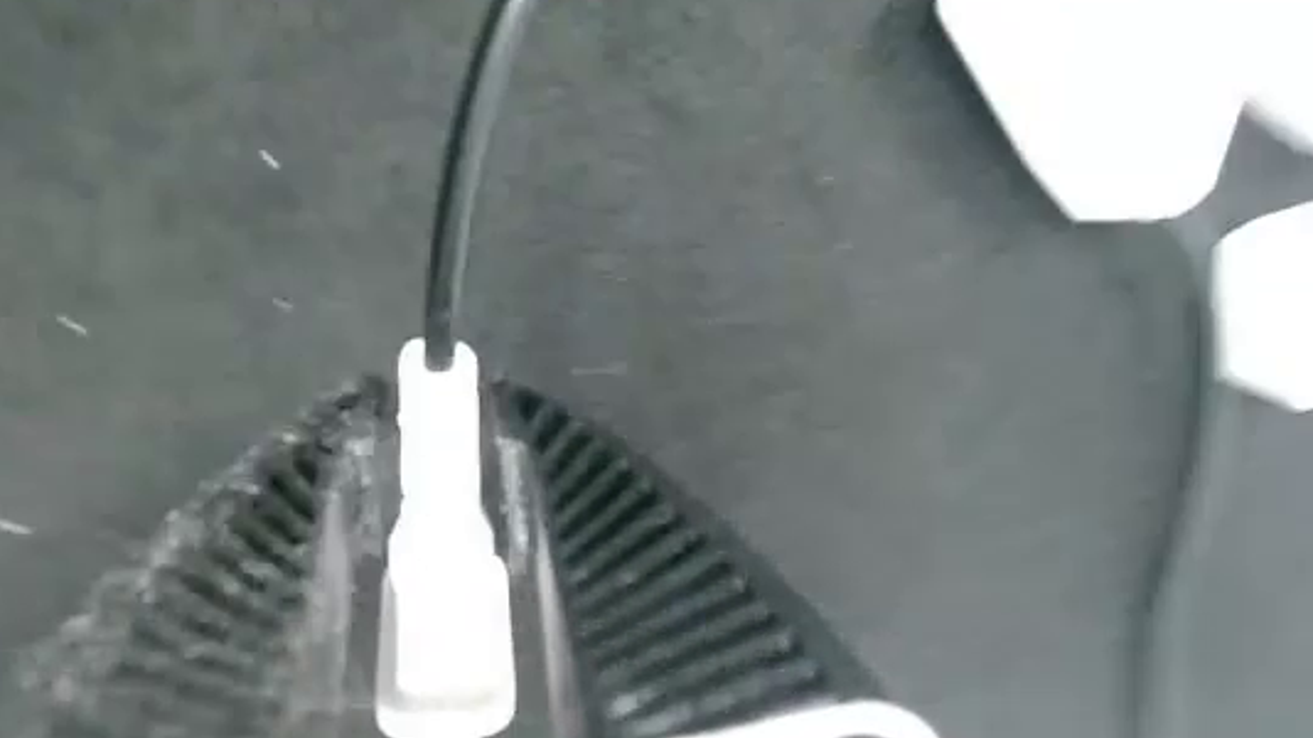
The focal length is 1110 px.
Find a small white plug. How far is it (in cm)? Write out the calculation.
Pixel: (438, 549)
Edges: (387, 567), (505, 567)
Apparent size = 505 - 387 = 118 px
Real size ~ 1.3 cm
Depth = focal length * real size / apparent size = 1110 * 1.3 / 118 = 12.2 cm
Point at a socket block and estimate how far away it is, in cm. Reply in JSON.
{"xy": [1102, 23], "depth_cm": 15.0}
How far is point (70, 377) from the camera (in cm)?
14.4
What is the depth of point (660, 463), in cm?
17.5
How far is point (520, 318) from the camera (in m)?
0.16
